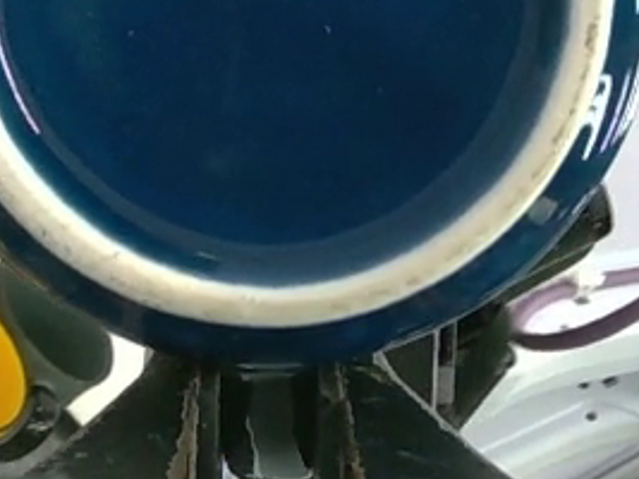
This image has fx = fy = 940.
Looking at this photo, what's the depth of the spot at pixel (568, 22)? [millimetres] 93 millimeters
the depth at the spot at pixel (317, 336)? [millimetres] 99 millimeters
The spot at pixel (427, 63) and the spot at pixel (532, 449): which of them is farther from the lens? the spot at pixel (532, 449)
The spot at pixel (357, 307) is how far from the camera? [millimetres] 97 millimeters
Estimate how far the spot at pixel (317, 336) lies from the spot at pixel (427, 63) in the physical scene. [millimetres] 31 millimeters
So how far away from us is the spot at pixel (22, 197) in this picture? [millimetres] 95 millimeters
